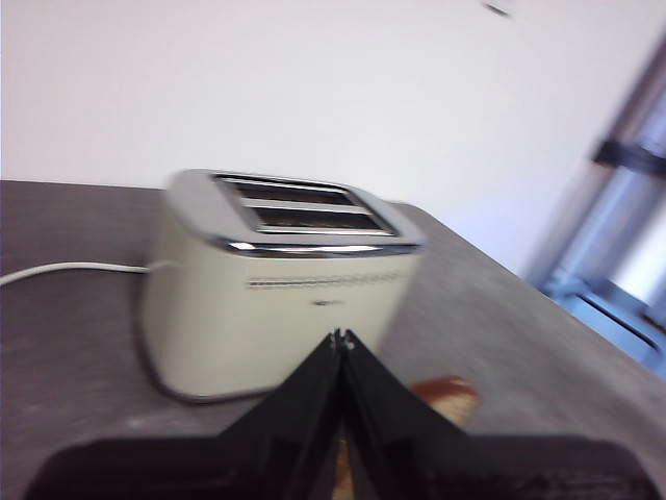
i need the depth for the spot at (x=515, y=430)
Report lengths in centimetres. 54.9cm or so.
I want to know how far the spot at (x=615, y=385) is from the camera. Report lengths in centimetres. Around 70.9cm.
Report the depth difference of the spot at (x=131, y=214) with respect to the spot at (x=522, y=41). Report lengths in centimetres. Estimated -40.4cm.
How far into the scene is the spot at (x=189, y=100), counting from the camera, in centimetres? The camera is 77.1cm from the spot at (x=189, y=100).
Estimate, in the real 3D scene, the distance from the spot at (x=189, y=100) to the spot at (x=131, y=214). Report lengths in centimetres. Looks like 21.2cm.
